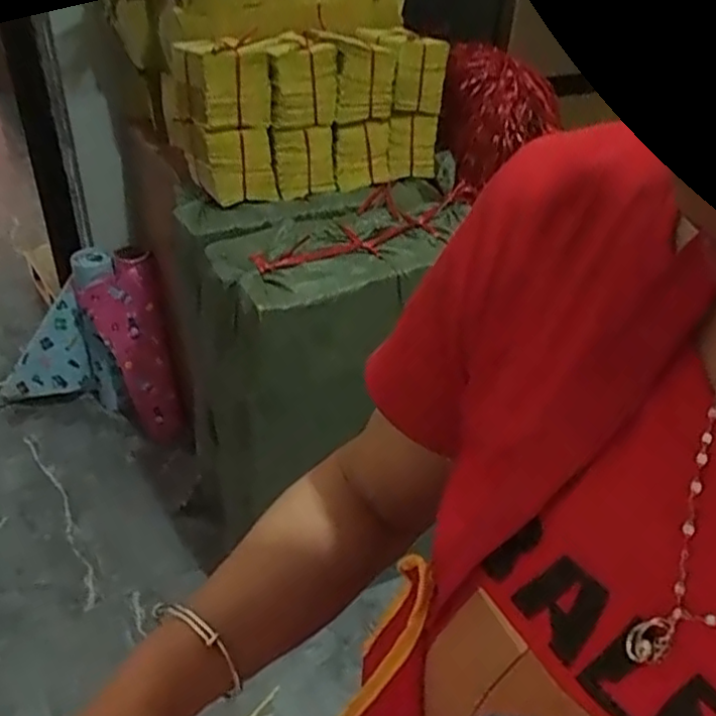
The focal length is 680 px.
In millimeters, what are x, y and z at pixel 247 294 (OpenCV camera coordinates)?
(-163, -93, 1006)

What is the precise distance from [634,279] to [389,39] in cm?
129.5

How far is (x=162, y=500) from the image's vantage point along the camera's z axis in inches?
63.95

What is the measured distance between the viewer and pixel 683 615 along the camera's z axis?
17.9 cm

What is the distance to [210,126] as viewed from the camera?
1.21 m

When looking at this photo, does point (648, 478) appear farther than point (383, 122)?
No

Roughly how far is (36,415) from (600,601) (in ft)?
6.88

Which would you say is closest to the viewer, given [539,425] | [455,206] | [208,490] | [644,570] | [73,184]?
[644,570]

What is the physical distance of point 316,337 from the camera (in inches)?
42.15

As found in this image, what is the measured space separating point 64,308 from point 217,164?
0.91 metres

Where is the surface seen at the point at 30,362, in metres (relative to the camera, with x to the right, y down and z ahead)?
(-0.974, 0.014, 2.028)

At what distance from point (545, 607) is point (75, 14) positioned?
6.047ft

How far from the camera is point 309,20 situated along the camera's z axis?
4.963 ft

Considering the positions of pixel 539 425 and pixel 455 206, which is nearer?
pixel 539 425

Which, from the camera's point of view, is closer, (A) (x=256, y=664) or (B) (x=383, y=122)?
(A) (x=256, y=664)

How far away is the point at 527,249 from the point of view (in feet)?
0.82

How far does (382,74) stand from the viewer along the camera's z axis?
4.369 ft

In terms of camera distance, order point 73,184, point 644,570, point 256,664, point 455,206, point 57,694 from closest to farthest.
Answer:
point 644,570 → point 256,664 → point 455,206 → point 57,694 → point 73,184

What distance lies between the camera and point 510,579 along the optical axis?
219 millimetres

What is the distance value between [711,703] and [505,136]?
4.878 ft

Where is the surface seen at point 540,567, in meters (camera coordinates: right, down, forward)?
(0.057, 0.065, 0.213)

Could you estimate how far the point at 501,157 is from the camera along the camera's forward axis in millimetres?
1523

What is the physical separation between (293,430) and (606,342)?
3.167 ft
